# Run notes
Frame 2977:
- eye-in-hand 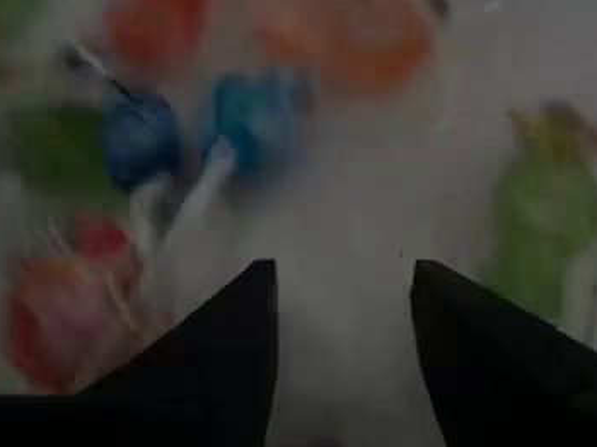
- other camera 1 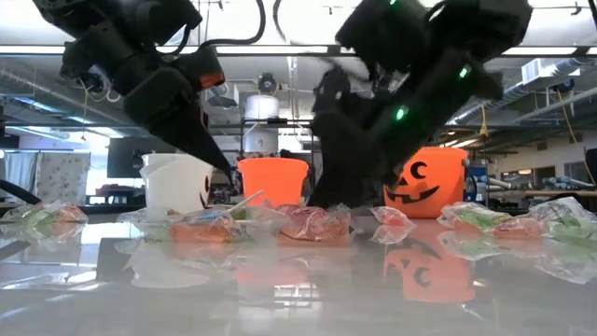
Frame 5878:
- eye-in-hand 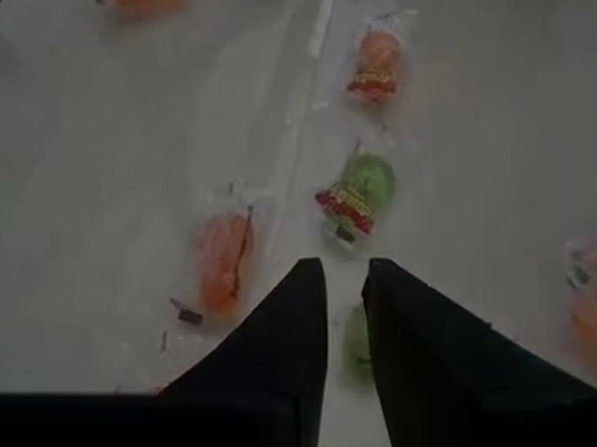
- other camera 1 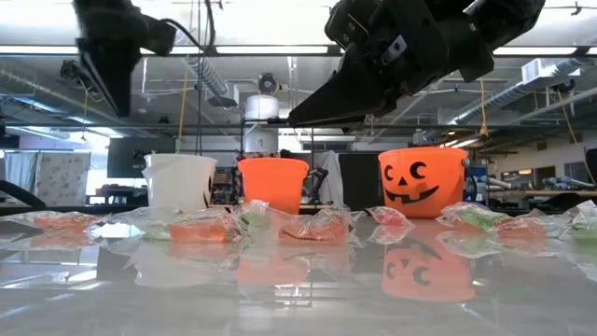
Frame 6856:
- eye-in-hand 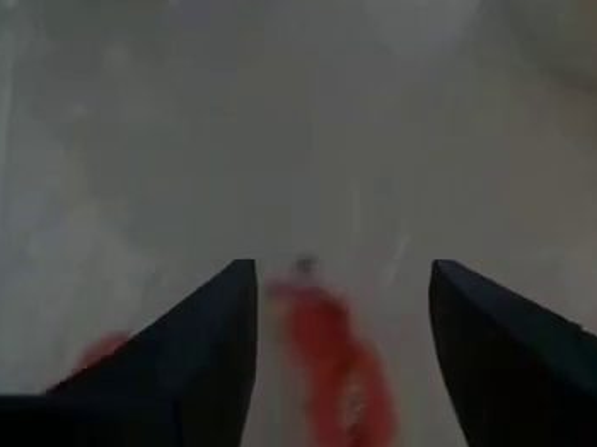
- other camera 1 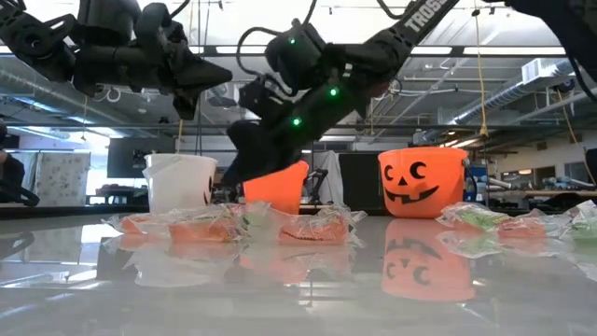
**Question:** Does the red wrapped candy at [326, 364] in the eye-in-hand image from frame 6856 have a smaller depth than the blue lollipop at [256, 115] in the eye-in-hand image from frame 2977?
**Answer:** nope

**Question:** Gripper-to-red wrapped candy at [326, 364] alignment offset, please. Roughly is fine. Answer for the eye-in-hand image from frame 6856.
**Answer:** 0 centimetres to the left, then 5 centimetres down

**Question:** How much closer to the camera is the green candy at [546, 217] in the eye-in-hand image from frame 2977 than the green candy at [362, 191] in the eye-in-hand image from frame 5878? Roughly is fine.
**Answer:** 12 centimetres

